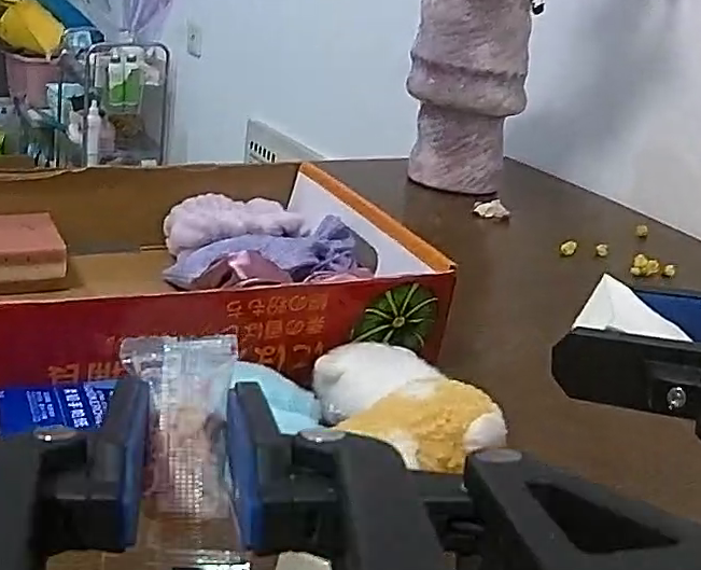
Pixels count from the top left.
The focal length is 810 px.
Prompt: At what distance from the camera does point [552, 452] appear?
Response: 441 millimeters.

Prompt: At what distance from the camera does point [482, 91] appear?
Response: 838 millimeters.

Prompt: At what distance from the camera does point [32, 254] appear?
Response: 506 millimeters.

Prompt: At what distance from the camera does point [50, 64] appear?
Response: 2451 millimeters.

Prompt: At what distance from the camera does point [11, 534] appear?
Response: 74 millimeters.

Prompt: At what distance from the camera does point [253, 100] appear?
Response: 1811 millimeters.

